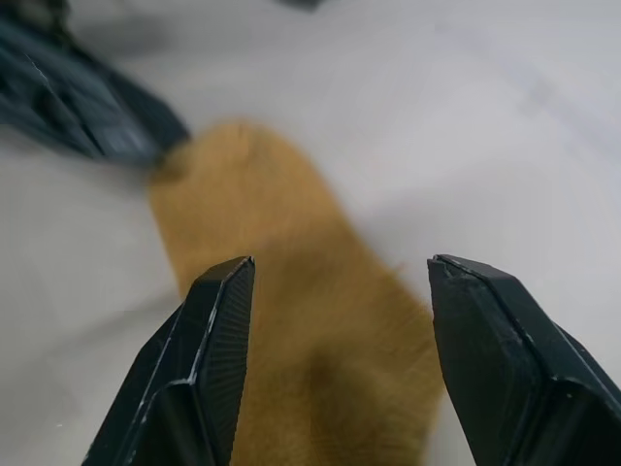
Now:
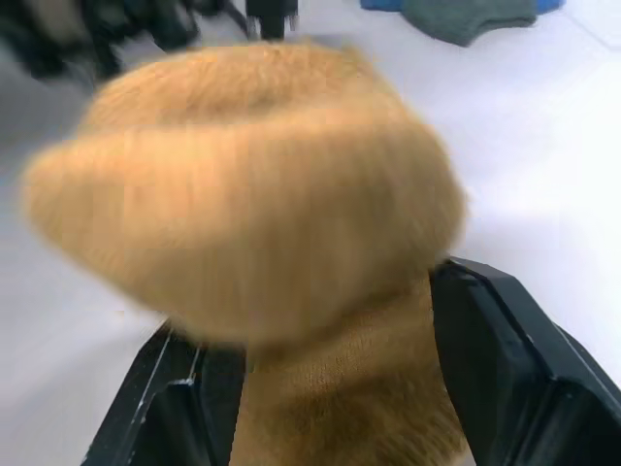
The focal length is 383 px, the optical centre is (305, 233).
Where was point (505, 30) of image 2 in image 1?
out of view
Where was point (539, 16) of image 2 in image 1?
out of view
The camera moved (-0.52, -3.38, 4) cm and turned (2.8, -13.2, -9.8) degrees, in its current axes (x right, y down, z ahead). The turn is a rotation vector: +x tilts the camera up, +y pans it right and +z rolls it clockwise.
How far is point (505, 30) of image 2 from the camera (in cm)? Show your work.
Same point in image 1: out of view, so can't triangulate
Depth ~ 24.9 cm
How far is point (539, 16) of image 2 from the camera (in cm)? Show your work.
Same point in image 1: out of view, so can't triangulate
Depth ~ 26.2 cm
